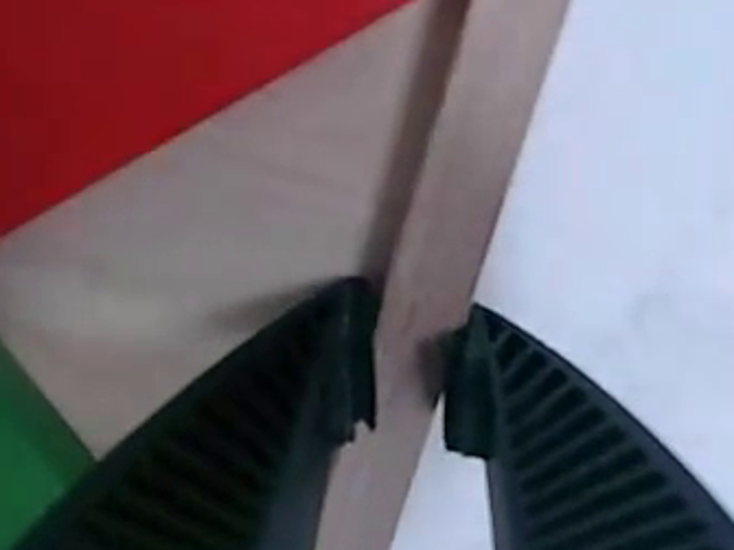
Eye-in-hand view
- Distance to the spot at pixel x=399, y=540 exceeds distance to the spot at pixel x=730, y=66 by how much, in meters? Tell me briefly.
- Looks like 0.029 meters.
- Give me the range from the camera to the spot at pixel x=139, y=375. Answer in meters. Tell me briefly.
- Estimated at 0.134 meters.
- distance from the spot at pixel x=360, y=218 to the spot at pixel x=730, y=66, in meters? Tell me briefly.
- About 0.047 meters apart.
